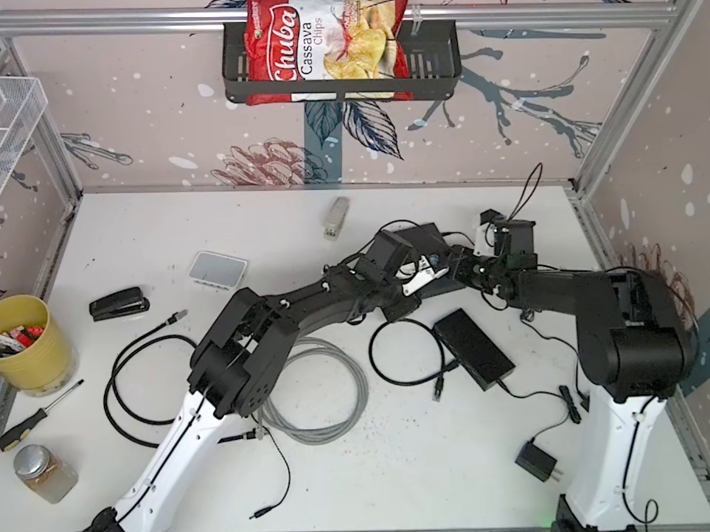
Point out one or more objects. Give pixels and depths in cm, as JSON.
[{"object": "grey USB adapter", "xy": [338, 210], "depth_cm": 114.7}]
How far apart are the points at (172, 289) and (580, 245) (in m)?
0.856
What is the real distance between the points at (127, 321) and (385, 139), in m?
0.667
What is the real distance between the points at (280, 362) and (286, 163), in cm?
68.4
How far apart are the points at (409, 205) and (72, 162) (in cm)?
76.9
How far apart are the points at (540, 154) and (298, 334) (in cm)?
86.1
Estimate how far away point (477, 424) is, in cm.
88.7
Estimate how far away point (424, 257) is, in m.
0.928
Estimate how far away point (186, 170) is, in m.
1.235
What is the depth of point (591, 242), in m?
1.154
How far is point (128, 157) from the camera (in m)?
1.217
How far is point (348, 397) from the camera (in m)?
0.920
